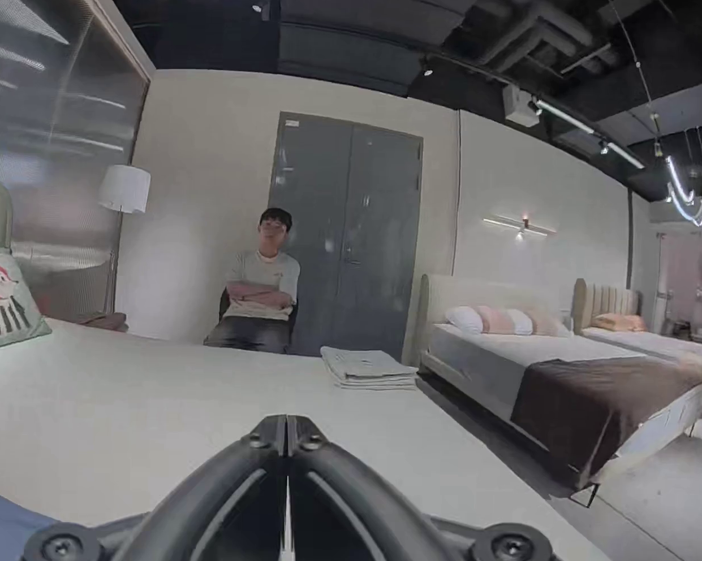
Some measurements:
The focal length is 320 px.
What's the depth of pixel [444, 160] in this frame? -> The camera is 3.14 m from pixel [444, 160].
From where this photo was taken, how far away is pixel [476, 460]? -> Looks like 0.62 m.
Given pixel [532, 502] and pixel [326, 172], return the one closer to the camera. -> Pixel [532, 502] is closest.
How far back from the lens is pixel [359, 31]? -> Close to 2.04 m.
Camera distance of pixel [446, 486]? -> Depth: 0.52 m.
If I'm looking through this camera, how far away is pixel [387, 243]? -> Somewhere near 3.03 m.
